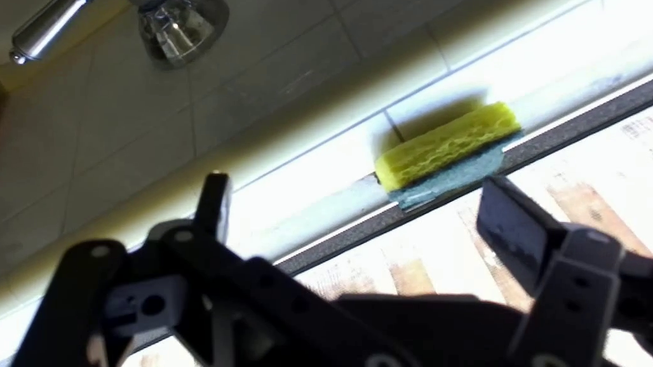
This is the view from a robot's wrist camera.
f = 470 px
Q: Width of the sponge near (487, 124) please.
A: 0.8 inches
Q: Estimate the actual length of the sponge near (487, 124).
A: 2.9 inches
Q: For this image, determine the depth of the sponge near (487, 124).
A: 9.2 inches
